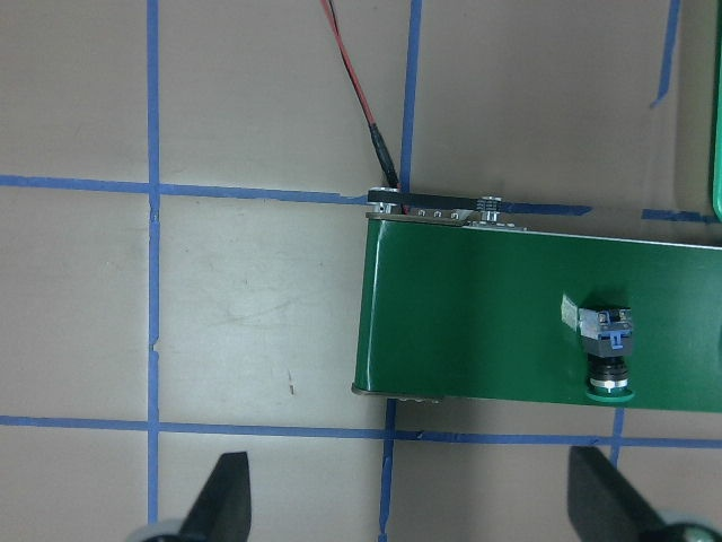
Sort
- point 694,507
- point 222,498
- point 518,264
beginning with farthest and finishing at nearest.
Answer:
1. point 694,507
2. point 518,264
3. point 222,498

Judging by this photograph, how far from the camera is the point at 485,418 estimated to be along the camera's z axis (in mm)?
542

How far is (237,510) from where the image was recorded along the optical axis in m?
0.132

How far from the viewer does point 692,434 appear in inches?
21.72

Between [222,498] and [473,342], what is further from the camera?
[473,342]

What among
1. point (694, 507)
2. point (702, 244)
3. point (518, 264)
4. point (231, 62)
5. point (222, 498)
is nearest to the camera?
point (222, 498)

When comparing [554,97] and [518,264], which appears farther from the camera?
[554,97]

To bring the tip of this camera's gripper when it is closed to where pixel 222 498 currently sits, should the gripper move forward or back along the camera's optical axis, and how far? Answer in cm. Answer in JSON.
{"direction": "back", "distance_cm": 3.9}

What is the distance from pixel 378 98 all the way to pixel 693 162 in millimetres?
316

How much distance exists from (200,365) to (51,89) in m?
0.294

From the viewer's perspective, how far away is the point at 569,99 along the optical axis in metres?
0.501

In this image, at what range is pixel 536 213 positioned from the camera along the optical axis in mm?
515

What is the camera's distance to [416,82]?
49.4cm

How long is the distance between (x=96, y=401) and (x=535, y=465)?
1.498 ft

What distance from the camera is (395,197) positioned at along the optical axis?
1.433 ft

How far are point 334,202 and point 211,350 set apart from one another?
0.630 ft

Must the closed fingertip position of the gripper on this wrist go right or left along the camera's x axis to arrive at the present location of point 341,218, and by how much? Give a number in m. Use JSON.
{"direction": "left", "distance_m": 0.035}

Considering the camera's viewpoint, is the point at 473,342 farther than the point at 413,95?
No

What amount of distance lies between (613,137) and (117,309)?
512mm

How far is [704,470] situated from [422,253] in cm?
40.7

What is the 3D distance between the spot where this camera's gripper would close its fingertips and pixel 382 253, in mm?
289

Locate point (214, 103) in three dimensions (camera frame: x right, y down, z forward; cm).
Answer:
(-14.0, -15.9, 49.0)

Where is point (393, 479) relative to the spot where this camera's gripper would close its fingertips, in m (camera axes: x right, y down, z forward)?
(0.018, 0.159, 0.388)

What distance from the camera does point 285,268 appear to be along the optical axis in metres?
0.514

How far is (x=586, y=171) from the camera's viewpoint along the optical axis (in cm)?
51.1

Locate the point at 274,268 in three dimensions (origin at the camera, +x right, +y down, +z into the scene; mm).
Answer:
(-88, -5, 514)

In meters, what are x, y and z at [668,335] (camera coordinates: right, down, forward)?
(0.268, 0.055, 0.460)
